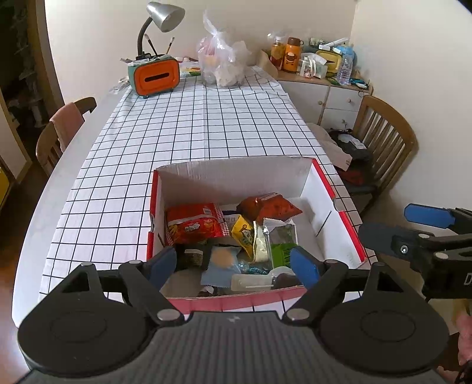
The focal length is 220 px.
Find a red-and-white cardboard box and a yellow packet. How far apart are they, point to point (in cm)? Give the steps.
Red-and-white cardboard box: pixel (327, 234), depth ≈ 35.3 cm
Yellow packet: pixel (243, 231), depth ≈ 34.8 cm
Offset in the image plane ≈ 14.5 cm
Depth offset = 35.3 − 34.8 = 0.5 cm
Straight-line distance = √(offset in the image plane² + depth offset²) = √(14.5² + 0.5²) = 14.5 cm
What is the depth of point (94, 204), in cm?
42.3
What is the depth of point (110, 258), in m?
0.347
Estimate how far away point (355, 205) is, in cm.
113.2
